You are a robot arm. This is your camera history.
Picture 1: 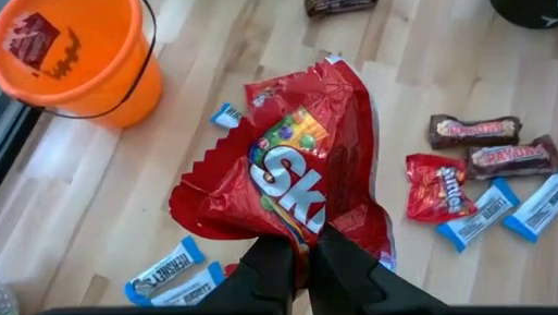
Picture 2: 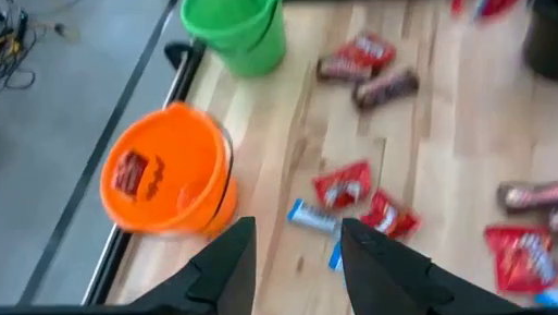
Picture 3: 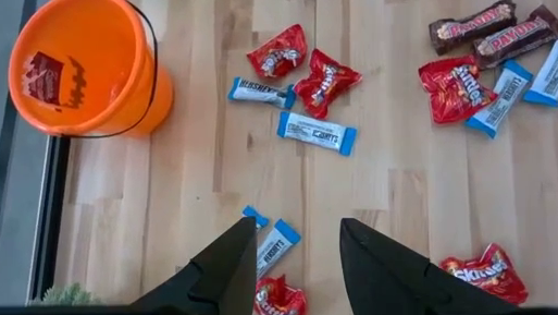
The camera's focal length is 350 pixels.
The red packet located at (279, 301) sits 40.1 centimeters from the camera.
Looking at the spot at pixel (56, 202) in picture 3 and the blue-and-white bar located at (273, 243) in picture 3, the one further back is the spot at pixel (56, 202) in picture 3.
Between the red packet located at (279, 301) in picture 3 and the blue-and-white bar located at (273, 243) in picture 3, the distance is 6.6 centimeters.
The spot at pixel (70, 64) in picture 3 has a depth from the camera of 44.7 centimeters.
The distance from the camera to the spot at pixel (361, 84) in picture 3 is 44.9 centimeters.
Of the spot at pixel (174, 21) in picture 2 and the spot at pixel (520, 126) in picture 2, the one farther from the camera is the spot at pixel (174, 21) in picture 2.
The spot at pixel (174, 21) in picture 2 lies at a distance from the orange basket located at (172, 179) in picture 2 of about 187.4 centimeters.
